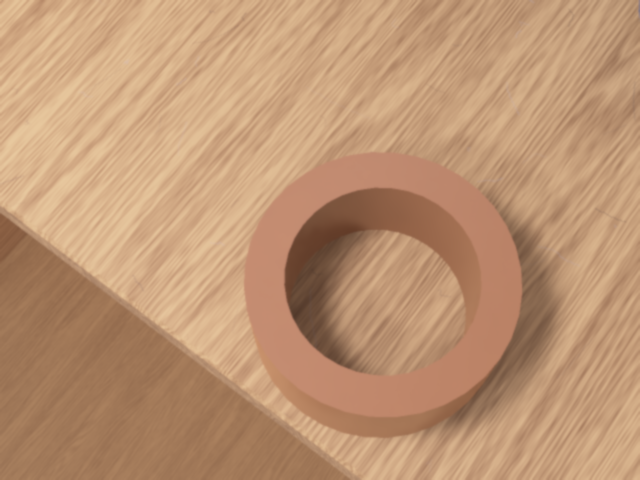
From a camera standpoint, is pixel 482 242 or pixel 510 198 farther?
pixel 510 198

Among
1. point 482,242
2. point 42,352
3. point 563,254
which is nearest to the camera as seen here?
point 482,242

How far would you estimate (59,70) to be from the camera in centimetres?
48.0

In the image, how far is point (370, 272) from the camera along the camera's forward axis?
445 mm

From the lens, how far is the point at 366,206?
1.393 ft

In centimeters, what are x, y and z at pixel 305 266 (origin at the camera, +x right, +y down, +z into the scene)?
(-0.6, 1.2, 44.6)

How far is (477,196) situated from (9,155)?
0.214m

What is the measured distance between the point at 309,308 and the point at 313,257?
0.076ft

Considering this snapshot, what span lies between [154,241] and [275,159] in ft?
0.216

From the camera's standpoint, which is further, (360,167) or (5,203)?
(5,203)

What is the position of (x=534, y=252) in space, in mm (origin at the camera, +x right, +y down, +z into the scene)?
(94, 5, 448)

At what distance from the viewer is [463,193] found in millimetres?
406

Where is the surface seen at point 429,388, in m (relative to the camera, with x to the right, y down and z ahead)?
(0.041, 0.055, 0.379)

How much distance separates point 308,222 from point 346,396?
7.2 centimetres

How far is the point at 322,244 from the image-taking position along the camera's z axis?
1.462 ft

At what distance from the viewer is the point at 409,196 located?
410 mm

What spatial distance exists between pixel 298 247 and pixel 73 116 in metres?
0.133

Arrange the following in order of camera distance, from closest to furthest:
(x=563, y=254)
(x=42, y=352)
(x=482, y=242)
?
(x=482, y=242) → (x=563, y=254) → (x=42, y=352)

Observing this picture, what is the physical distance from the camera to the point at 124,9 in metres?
0.491

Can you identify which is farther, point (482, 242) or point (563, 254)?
point (563, 254)

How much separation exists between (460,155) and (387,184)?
7.0 cm

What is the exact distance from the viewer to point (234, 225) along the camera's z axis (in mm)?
453

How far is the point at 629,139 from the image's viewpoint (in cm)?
46.6
